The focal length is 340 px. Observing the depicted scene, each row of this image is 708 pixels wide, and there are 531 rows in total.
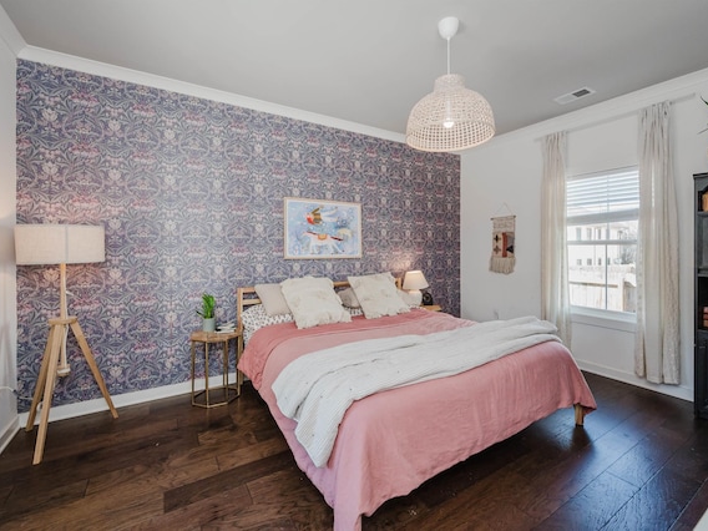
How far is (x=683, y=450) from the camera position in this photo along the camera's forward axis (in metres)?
2.20

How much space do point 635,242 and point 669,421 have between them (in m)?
1.67

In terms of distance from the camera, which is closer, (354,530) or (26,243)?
(354,530)

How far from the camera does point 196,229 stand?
3.19 m

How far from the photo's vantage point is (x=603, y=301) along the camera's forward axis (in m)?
3.62

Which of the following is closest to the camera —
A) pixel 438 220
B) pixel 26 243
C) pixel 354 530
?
pixel 354 530

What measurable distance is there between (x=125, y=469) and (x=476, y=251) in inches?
173

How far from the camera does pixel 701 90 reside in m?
2.87

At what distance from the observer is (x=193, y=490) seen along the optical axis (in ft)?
6.22

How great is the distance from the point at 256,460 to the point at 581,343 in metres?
3.55

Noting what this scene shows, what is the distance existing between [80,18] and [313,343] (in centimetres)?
265

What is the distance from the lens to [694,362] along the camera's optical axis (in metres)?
2.69

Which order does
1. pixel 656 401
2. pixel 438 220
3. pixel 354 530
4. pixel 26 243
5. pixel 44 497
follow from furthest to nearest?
pixel 438 220 → pixel 656 401 → pixel 26 243 → pixel 44 497 → pixel 354 530

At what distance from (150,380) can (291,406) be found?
188 cm

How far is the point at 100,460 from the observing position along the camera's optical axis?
2.17 m

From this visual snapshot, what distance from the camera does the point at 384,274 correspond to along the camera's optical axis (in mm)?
3926

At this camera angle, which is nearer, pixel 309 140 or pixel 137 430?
pixel 137 430

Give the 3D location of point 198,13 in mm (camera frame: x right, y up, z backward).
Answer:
(-987, 1608, -2183)

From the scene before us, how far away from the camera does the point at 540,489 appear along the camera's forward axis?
73.8 inches

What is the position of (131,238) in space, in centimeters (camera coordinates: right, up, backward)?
(-190, 23, -293)

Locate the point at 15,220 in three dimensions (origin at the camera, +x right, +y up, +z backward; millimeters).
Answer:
(-2491, 334, -2538)

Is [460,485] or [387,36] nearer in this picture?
[460,485]

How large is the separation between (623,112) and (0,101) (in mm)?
5180
